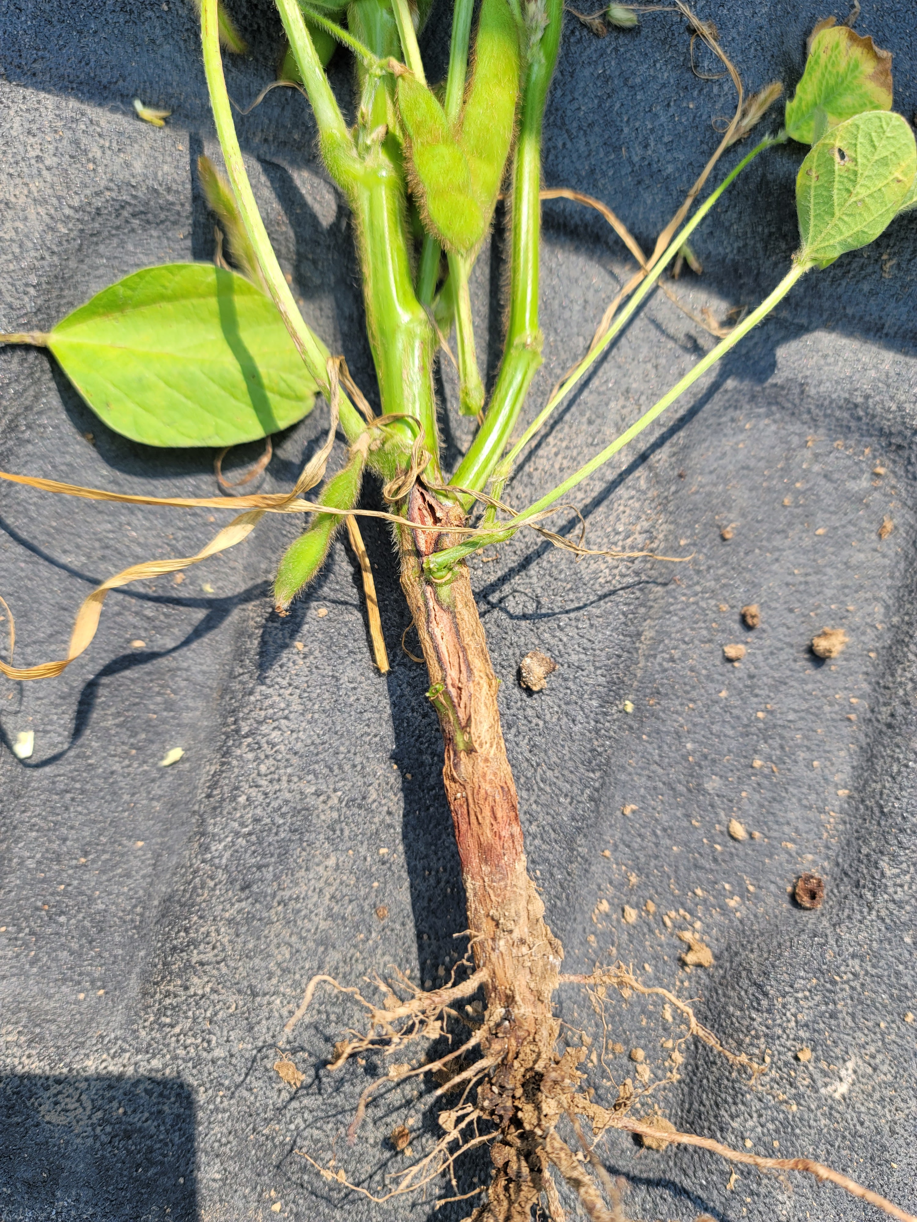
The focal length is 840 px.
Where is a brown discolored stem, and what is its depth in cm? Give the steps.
Position in the image: (484, 798)
Edges: (416, 485), (538, 1067)
Apparent span = √((538 - 416)² + (1067 - 485)²) = 595 px
True span ≈ 9.7 cm
Distance = focal length · true span / apparent span = 840 · 9.7 / 595 = 13.7 cm
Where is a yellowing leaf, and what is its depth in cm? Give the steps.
Position in the image: (838, 82)
Edges: (791, 138), (872, 41)
Apparent span = √((872 - 791)² + (138 - 41)²) = 126 px
True span ≈ 2.1 cm
Distance = focal length · true span / apparent span = 840 · 2.1 / 126 = 14.0 cm
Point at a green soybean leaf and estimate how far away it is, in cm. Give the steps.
Position in the image: (185, 358)
Edges: (50, 334), (314, 385)
Apparent span = √((314 - 50)² + (385 - 334)²) = 269 px
True span ≈ 4.6 cm
Distance = focal length · true span / apparent span = 840 · 4.6 / 269 = 14.4 cm
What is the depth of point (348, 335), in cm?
15.7
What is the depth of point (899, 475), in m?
0.158
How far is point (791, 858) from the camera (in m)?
0.153
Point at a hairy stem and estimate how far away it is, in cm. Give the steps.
Position in the image: (620, 443)
Edges: (437, 578), (807, 267)
Apparent span = √((807 - 437)² + (578 - 267)²) = 483 px
True span ≈ 7.7 cm
Distance = focal length · true span / apparent span = 840 · 7.7 / 483 = 13.4 cm
